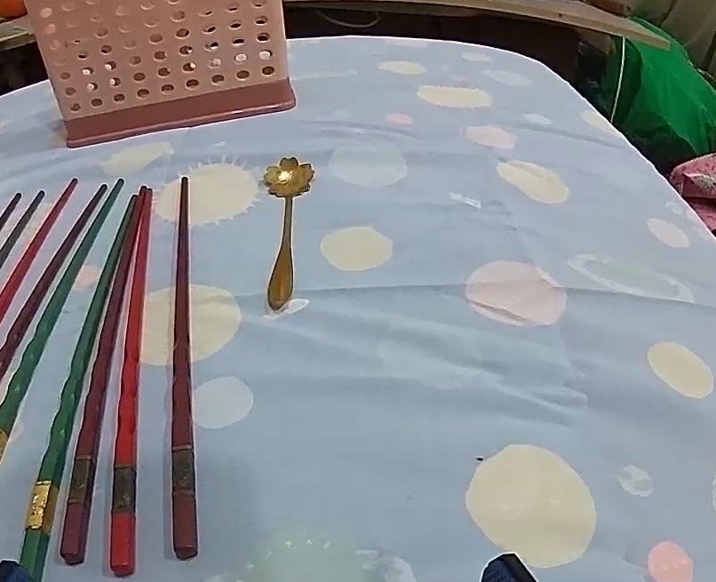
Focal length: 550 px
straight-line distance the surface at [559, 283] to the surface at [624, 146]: 22 cm
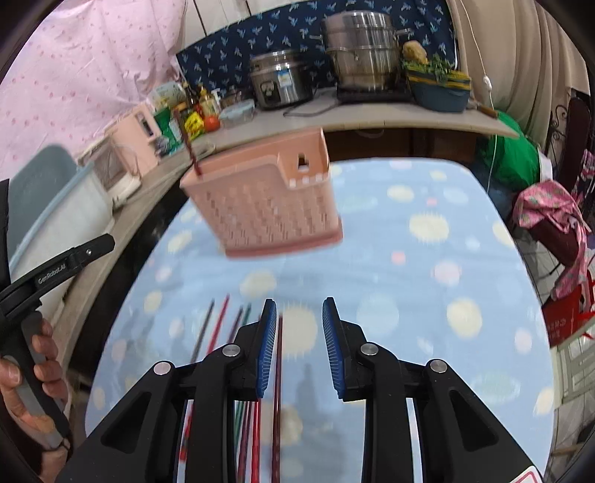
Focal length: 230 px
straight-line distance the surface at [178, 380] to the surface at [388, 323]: 22 cm
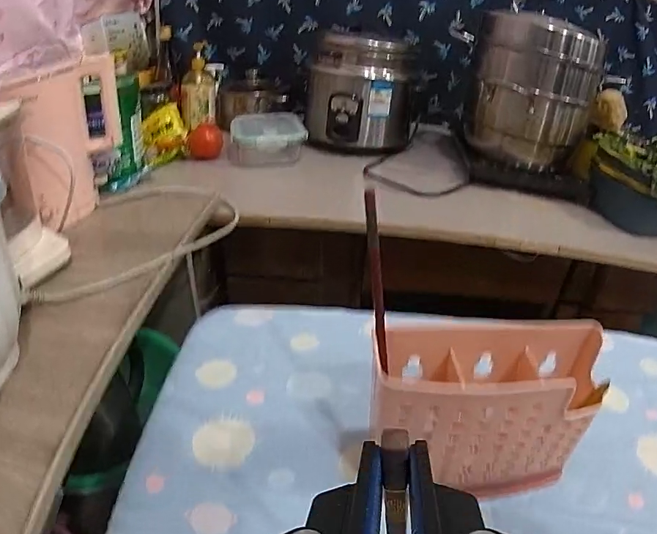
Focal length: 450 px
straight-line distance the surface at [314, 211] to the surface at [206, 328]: 28 cm
